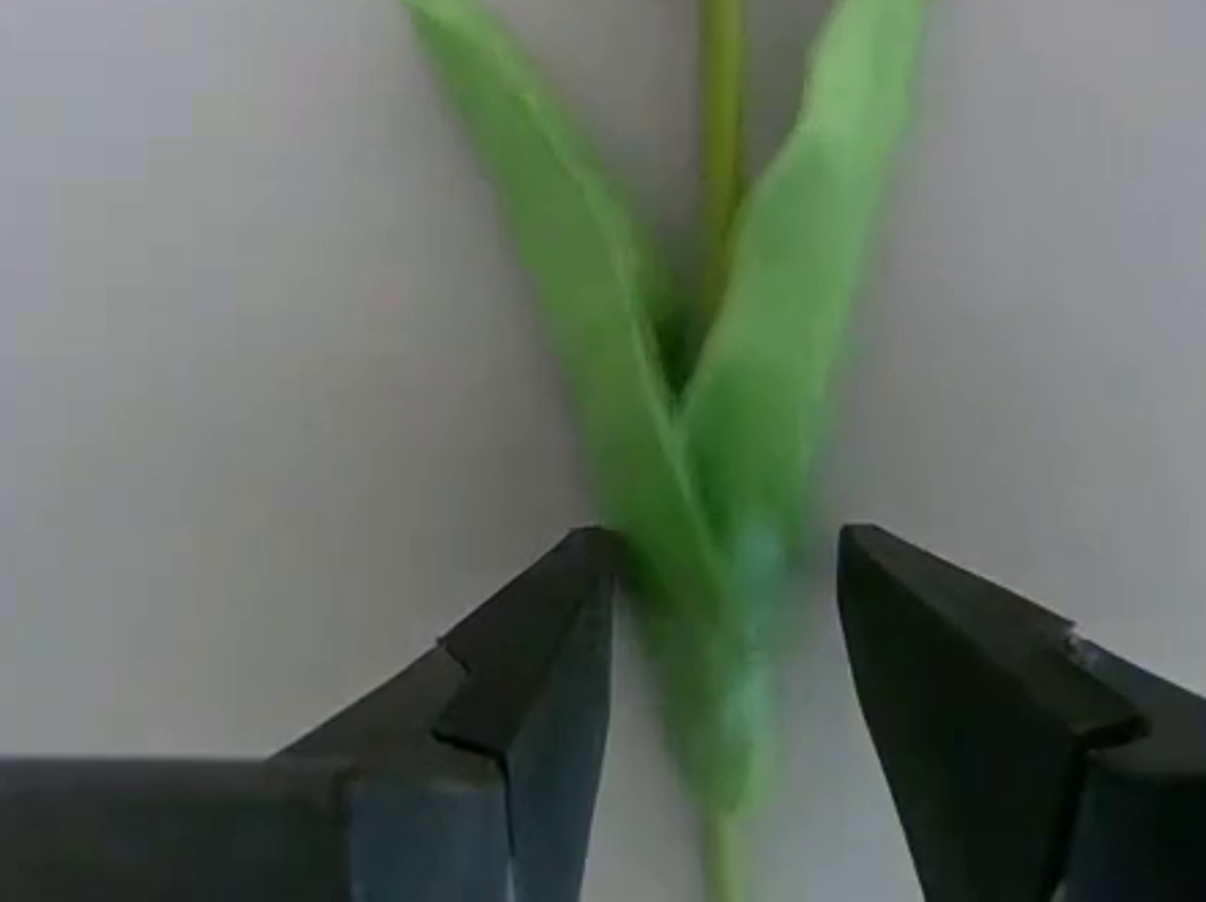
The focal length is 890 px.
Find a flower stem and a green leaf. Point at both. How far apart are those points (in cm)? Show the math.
Flower stem: at (723, 69), depth ≈ 9.6 cm
Green leaf: at (594, 271), depth ≈ 9.7 cm
Gap in the image plane ≈ 2.6 cm
Depth gap = 9.7 - 9.6 = 0.1 cm
Distance = √(gap in the image plane² + depth gap²) = √(2.6² + 0.1²) = 2.6 cm
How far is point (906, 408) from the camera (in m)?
0.110
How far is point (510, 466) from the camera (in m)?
0.110
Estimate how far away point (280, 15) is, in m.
0.095
